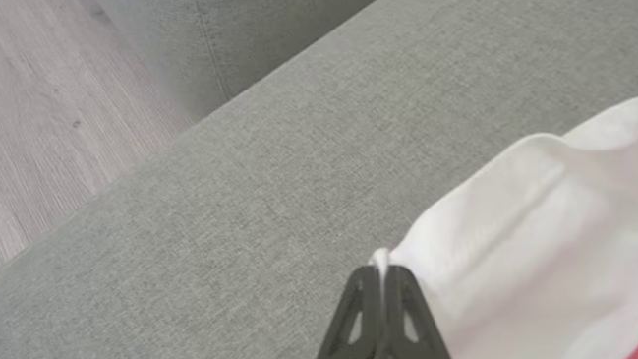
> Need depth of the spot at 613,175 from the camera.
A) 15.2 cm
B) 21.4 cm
A) 15.2 cm
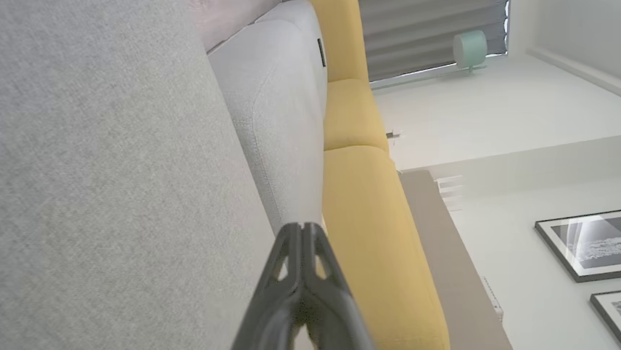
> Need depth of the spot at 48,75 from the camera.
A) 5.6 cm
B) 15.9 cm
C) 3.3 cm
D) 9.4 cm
B) 15.9 cm
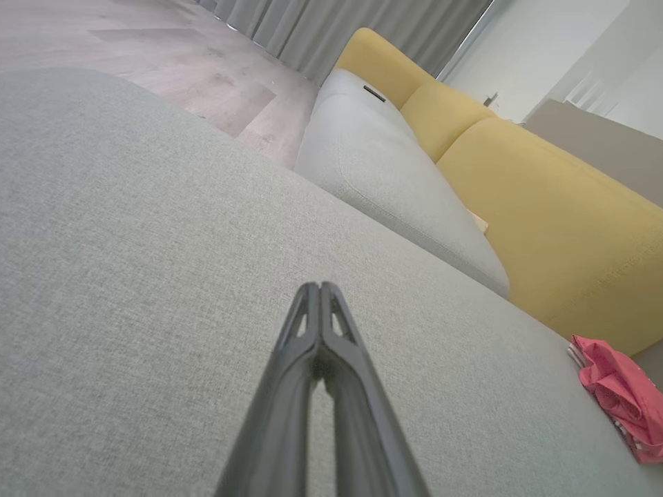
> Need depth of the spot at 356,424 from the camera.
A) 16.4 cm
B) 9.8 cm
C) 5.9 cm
C) 5.9 cm
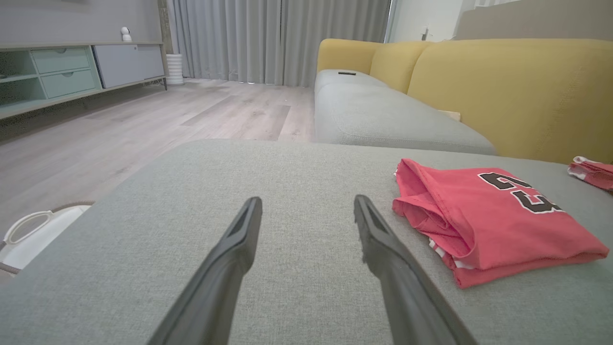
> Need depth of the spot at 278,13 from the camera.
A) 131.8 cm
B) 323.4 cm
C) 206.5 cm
B) 323.4 cm
